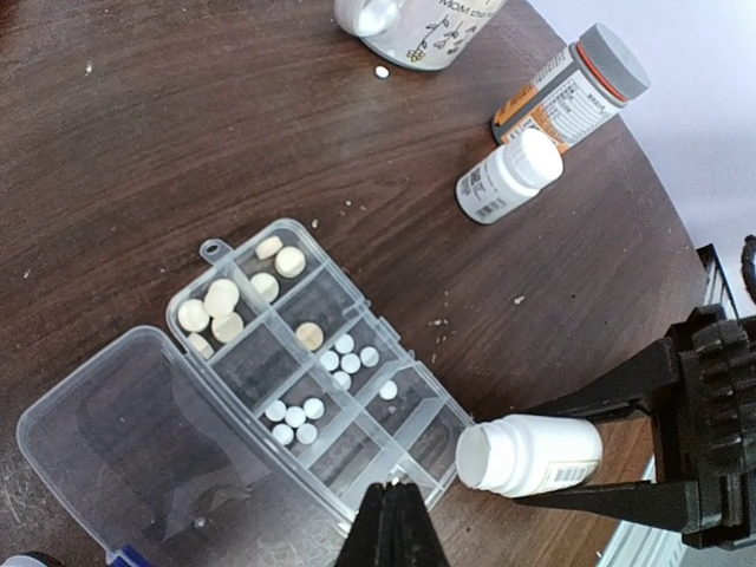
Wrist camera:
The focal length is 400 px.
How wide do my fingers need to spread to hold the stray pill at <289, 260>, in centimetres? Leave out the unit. 1.3
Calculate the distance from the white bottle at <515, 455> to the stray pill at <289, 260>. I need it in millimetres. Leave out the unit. 117
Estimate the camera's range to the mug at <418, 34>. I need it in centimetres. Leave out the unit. 20.8
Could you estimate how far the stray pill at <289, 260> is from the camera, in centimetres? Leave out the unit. 16.3
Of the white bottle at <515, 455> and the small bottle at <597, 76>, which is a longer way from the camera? small bottle
